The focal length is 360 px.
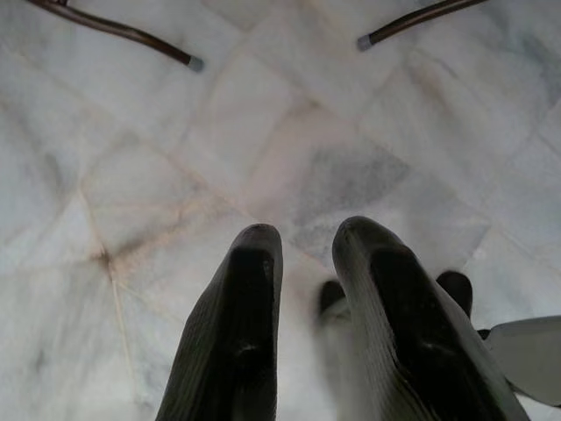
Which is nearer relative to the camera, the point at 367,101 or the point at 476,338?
the point at 476,338

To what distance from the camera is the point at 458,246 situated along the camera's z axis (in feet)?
2.095

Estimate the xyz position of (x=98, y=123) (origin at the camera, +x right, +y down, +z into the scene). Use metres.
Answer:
(-0.348, -0.167, 0.669)

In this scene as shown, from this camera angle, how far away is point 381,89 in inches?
26.14

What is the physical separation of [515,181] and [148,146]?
678 mm

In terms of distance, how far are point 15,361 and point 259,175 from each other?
54.0cm

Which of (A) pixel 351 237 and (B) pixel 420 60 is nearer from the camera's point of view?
(A) pixel 351 237

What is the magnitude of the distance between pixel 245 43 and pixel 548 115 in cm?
58.0

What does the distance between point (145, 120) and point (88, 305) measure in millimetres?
351

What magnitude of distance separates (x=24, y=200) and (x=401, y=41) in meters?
0.763

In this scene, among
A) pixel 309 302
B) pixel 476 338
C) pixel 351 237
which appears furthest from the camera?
pixel 309 302

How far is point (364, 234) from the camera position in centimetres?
8.7

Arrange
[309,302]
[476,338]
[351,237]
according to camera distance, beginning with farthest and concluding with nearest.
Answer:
[309,302] → [351,237] → [476,338]

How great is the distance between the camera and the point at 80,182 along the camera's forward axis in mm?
659

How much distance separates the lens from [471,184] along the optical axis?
0.649m

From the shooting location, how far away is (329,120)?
0.659 metres

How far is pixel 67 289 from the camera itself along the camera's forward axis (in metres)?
0.640

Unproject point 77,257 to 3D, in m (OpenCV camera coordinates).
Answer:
(-0.374, 0.082, 0.646)

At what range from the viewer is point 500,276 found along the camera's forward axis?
24.95 inches

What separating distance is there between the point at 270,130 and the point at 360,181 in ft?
0.622

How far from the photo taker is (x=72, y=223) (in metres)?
0.652

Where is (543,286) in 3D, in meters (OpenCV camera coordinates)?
(0.462, 0.132, 0.631)

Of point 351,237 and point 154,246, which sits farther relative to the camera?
point 154,246
